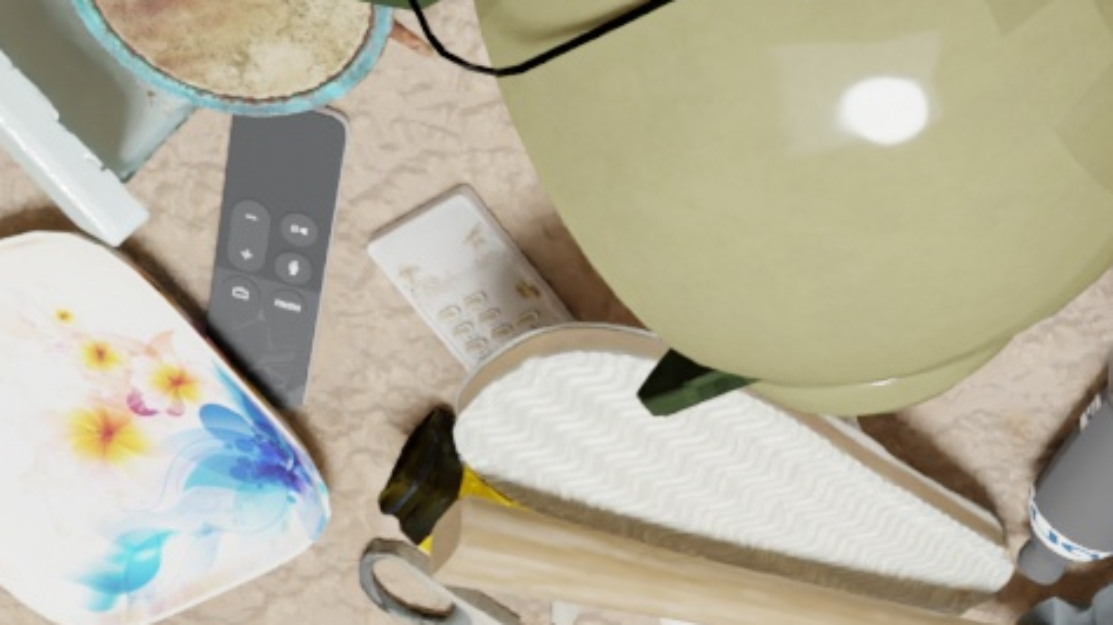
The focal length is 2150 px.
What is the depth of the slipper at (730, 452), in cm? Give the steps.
Opposite edges: (452, 402), (1007, 550)
Real span across the view ≈ 22.9 cm
Span in pixels = √((1007 − 452)² + (550 − 402)²) = 574 px
Depth = focal length × real span ÷ span in pixels = 2150 × 22.9 ÷ 574 = 85.8 cm
